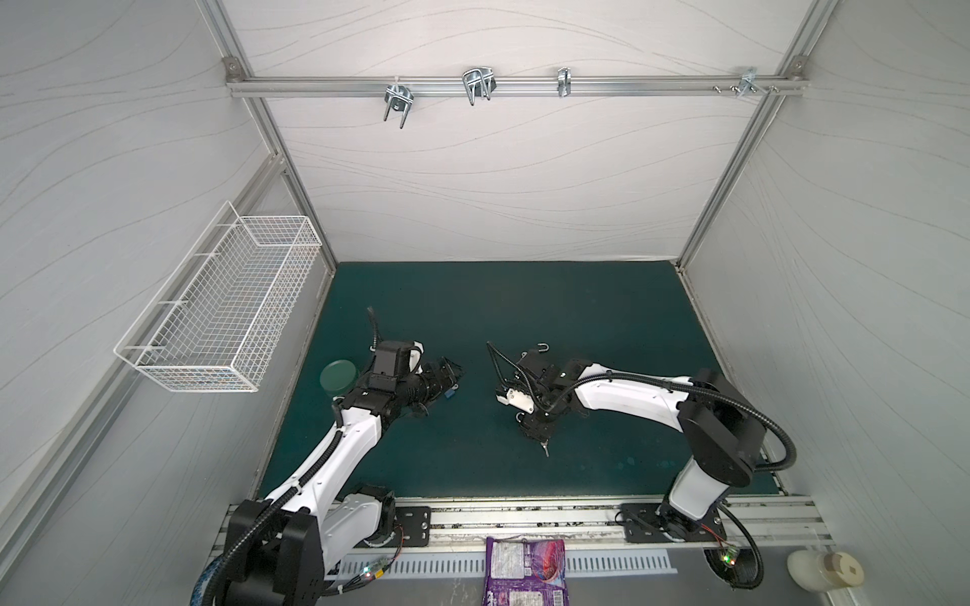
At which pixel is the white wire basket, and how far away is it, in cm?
(219, 322), 69.6 cm
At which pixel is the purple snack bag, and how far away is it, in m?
(518, 571), 0.686 m
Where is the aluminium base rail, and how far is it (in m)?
(465, 521), 0.765 m
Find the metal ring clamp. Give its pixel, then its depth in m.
(564, 87), 0.799 m
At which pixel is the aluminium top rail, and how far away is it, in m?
(237, 87), 0.782 m
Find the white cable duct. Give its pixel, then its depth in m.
(354, 569), 0.707 m
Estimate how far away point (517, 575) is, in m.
0.68
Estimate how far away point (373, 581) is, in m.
0.69
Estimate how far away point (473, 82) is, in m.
0.78
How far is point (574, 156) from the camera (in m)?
0.97
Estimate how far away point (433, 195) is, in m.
1.09
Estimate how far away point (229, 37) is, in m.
0.75
